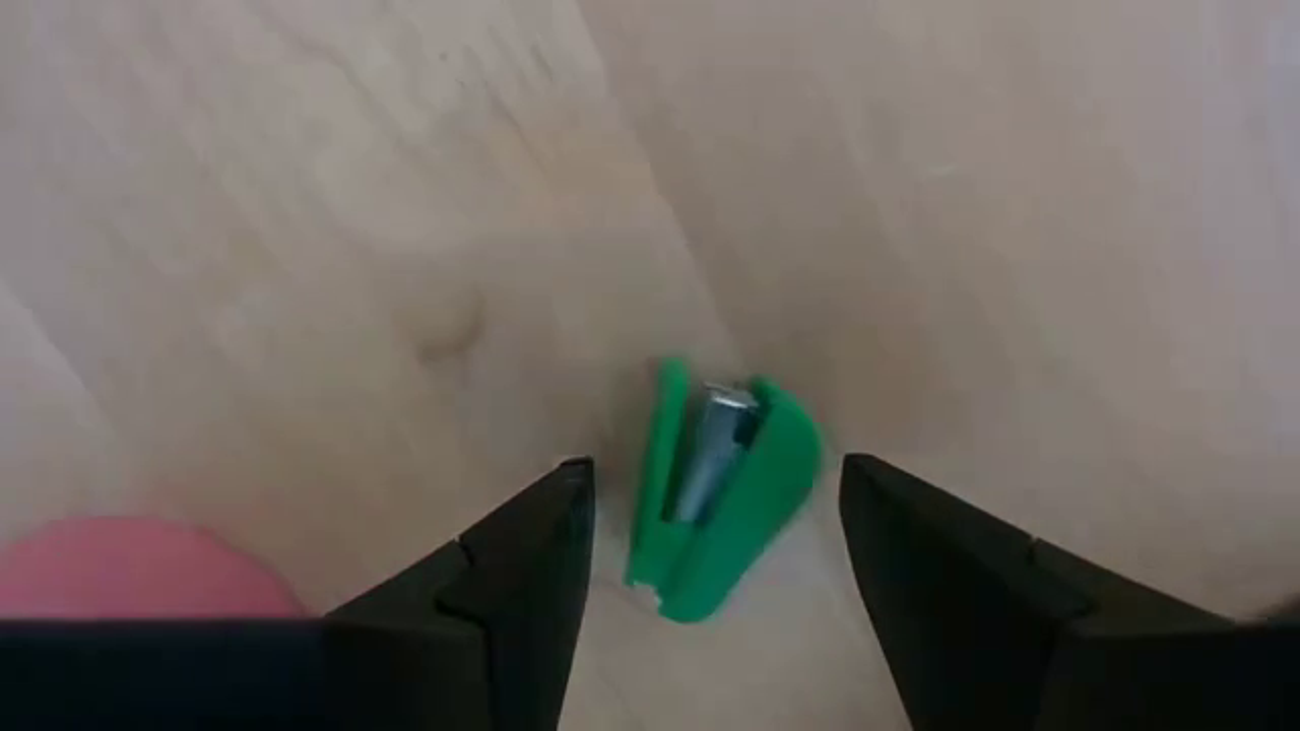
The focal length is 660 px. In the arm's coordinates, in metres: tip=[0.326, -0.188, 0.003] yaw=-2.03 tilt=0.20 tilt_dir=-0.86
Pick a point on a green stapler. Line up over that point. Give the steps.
Green stapler: pixel (711, 488)
Where the gripper would land: (716, 481)
Offset right in the image ≈ -0.003 m
Offset up in the image ≈ 0.002 m
Image right, in the arm's axes = (cos(yaw), sin(yaw)) = (cos(-2.03), sin(-2.03)) = (-0.443, -0.896)
Image up, in the arm's axes = (-sin(yaw), cos(yaw)) = (0.896, -0.443)
Move = offset right * image right + offset up * image up = -0.003 * (-0.443, -0.896) + 0.002 * (0.896, -0.443) = (0.003, 0.002) m
New position = tip + move = (0.326, -0.188) + (0.003, 0.002) = (0.329, -0.186) m
Distance to move = sqrt(0.003^2 + 0.002^2) = 0.004 m
Lined up already (within 0.02 m)? 0.004 < 0.02, so yes
